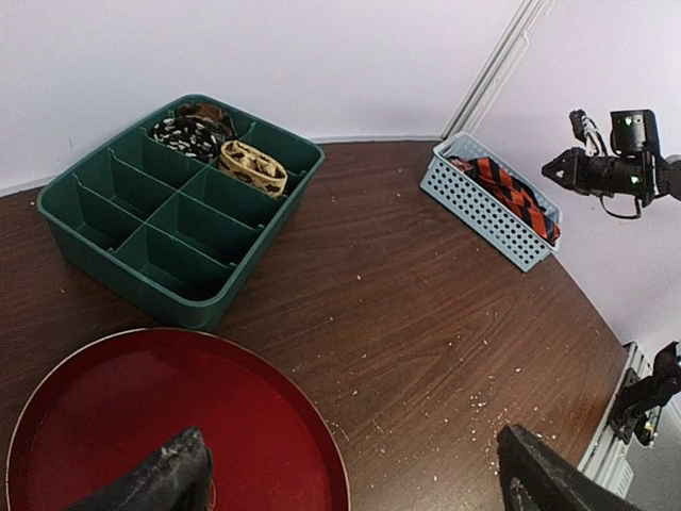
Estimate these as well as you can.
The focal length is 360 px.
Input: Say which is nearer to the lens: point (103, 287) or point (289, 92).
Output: Point (103, 287)
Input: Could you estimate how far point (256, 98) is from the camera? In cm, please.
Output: About 52.8 cm
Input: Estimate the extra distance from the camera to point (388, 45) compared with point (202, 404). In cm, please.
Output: About 28.3 cm
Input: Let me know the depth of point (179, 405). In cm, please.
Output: About 28.7 cm
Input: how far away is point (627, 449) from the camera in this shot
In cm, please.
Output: About 44.3 cm
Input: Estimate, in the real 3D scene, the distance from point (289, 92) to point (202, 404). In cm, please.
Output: About 49.9 cm
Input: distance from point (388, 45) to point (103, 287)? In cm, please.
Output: About 60.8 cm
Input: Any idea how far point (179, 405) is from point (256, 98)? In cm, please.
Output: About 46.8 cm
